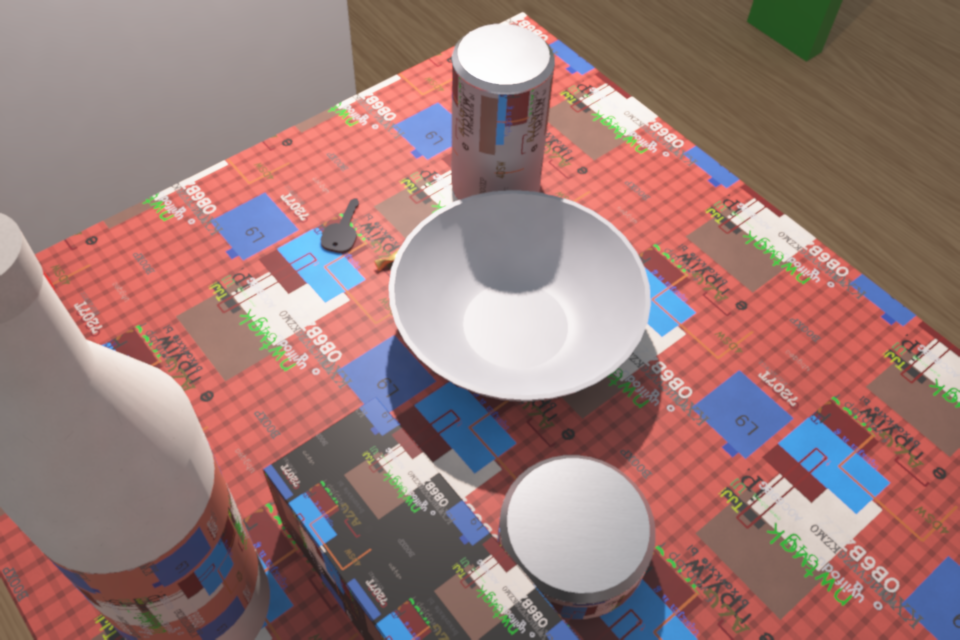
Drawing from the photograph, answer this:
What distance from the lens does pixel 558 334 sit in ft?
2.000

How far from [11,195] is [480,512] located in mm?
698

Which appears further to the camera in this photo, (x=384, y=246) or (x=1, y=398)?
(x=384, y=246)

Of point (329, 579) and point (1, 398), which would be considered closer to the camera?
point (1, 398)

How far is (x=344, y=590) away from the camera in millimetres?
457

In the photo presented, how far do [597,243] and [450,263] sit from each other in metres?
0.099

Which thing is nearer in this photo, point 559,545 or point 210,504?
point 210,504

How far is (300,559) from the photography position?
52.1 centimetres

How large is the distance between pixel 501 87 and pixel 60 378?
354 millimetres

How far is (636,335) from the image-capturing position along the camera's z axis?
0.561m

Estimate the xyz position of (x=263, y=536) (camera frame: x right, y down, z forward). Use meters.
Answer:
(-0.123, 0.123, 0.528)

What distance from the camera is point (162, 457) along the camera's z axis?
338 millimetres

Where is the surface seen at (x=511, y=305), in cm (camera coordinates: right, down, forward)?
(2.1, -1.0, 62.2)

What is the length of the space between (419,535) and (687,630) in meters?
0.163

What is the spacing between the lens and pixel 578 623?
1.656ft

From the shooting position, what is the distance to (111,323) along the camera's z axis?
60.9 cm

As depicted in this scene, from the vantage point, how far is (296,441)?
0.563 m
